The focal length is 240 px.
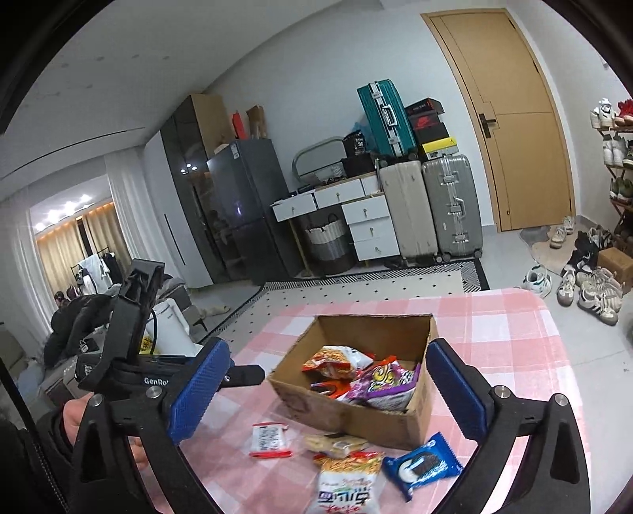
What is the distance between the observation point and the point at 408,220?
6.383ft

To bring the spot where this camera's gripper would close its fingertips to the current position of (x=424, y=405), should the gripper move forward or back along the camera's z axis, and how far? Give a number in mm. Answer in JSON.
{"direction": "forward", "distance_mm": 124}

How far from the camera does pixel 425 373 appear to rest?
264mm

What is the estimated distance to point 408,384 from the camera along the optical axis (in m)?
0.234

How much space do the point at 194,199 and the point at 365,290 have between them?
257.8 cm

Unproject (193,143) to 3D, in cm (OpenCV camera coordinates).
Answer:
(-173.2, -168.4, 247.4)

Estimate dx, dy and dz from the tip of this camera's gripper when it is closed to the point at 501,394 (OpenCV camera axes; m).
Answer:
(0.059, 0.005, -0.069)

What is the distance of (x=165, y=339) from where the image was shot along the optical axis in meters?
0.827

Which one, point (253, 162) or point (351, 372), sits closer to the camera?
point (351, 372)

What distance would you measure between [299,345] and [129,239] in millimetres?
4006

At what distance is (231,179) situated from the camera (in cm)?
240.1

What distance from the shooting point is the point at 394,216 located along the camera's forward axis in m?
1.983

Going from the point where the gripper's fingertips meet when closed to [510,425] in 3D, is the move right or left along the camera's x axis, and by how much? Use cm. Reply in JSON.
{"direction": "right", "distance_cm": 5.3}

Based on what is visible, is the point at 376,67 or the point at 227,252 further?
the point at 227,252

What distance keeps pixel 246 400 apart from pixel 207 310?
2.458 metres

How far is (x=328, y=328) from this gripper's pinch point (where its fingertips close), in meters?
0.341

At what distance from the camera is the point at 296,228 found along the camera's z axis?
2.560 metres

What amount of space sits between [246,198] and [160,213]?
1964 mm

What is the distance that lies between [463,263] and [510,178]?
1.127 meters

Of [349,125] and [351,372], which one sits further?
[349,125]

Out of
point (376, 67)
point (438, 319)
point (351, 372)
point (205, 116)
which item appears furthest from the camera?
point (205, 116)

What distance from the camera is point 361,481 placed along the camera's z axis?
205mm

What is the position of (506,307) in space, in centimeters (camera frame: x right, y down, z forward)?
(40.3, 7.6, 43.7)

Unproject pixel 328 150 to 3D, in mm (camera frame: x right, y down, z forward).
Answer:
(8, -1301, 2330)

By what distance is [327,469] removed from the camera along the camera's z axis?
0.759 feet

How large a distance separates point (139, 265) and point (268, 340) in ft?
1.676

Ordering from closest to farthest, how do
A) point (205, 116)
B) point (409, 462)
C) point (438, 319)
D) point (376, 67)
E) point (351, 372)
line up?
1. point (409, 462)
2. point (351, 372)
3. point (438, 319)
4. point (376, 67)
5. point (205, 116)
